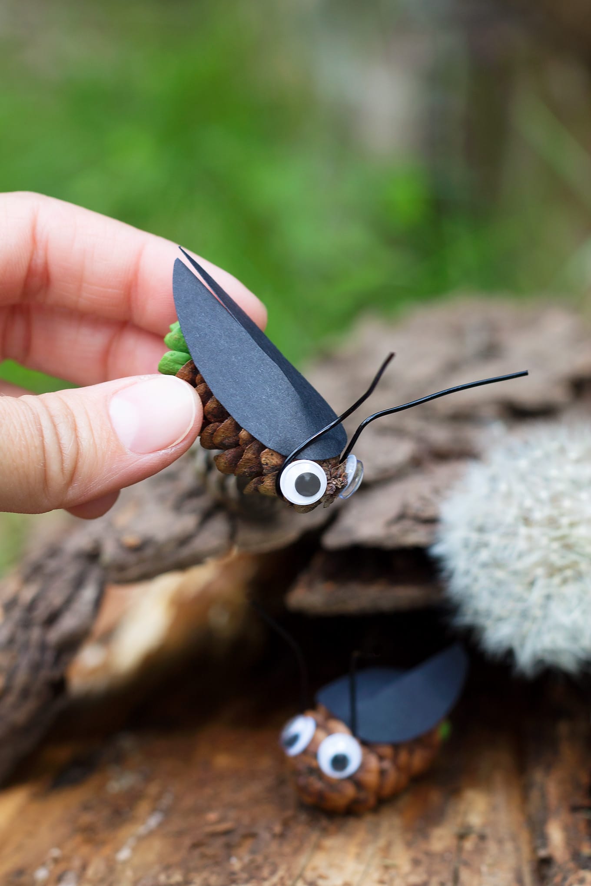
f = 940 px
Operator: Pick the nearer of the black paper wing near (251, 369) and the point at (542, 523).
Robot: The black paper wing near (251, 369) is the nearer one.
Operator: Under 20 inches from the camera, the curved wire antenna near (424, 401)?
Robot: yes
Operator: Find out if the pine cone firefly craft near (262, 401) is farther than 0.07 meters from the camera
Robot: yes
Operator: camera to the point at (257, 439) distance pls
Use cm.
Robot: About 15.8 centimeters from the camera.
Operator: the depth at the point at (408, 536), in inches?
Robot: Its depth is about 8.0 inches.
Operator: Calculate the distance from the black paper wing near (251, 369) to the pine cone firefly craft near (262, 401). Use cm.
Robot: 0.7 centimeters or so.
